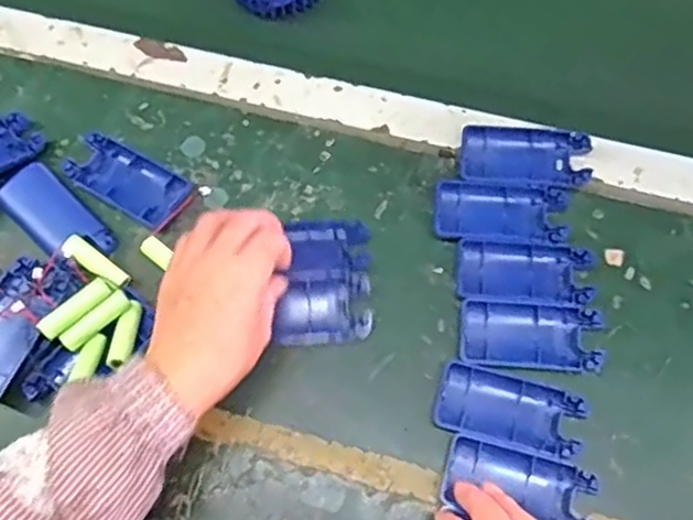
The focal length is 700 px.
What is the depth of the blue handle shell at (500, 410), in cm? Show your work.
Edge pixels: (432, 407), (580, 445)
Real size: about 10.0 cm
Apparent size = sqrt((580 - 432)^2 + (445 - 407)^2) = 153 px
Distance = focal length * real size / apparent size = 700 * 10.0 / 153 = 45.8 cm
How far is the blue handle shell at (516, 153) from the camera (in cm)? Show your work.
Edge pixels: (457, 161), (591, 170)
Real size: about 10.1 cm
Apparent size = sqrt((591 - 457)^2 + (170 - 161)^2) = 134 px
Distance = focal length * real size / apparent size = 700 * 10.1 / 134 = 52.8 cm
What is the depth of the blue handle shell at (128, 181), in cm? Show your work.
Edge pixels: (83, 140), (186, 202)
Real size: about 9.1 cm
Apparent size = sqrt((186 - 83)^2 + (202 - 140)^2) = 120 px
Distance = focal length * real size / apparent size = 700 * 9.1 / 120 = 53.1 cm
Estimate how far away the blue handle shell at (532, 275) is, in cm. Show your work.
Edge pixels: (455, 280), (591, 288)
Real size: about 9.6 cm
Apparent size = sqrt((591 - 455)^2 + (288 - 280)^2) = 136 px
Distance = focal length * real size / apparent size = 700 * 9.6 / 136 = 49.4 cm
